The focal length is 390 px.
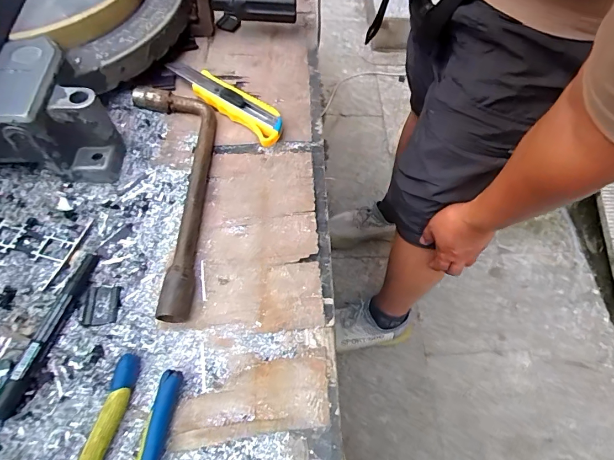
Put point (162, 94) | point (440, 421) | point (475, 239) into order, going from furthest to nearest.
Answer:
point (440, 421)
point (475, 239)
point (162, 94)

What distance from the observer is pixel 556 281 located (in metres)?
1.102

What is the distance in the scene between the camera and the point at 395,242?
2.465 ft

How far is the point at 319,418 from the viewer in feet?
0.942

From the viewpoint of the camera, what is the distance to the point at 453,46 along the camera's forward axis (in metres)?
0.486

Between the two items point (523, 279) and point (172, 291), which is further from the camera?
point (523, 279)

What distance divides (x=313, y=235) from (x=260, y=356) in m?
0.117

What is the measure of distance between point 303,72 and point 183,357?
35.0 cm

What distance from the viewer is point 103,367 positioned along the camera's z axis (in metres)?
0.316

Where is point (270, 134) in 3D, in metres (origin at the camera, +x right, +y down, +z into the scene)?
(-0.036, -0.098, 0.402)

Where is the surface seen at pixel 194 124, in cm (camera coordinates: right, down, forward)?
(-11.9, -11.2, 42.5)

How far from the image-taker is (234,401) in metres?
0.298

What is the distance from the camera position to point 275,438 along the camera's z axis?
284mm

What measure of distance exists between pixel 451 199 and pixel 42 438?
0.519m

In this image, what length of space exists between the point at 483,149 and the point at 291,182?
27.9cm

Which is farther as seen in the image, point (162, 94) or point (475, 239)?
point (475, 239)

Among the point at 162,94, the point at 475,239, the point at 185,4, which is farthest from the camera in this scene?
the point at 475,239

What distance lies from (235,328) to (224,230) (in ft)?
0.309

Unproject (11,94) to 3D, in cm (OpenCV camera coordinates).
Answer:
(-24.3, -11.3, 34.6)

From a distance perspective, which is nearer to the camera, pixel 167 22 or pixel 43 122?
pixel 43 122

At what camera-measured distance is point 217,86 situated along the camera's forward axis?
0.442 meters

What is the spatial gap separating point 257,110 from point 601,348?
1.149 metres

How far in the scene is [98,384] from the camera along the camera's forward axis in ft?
1.015
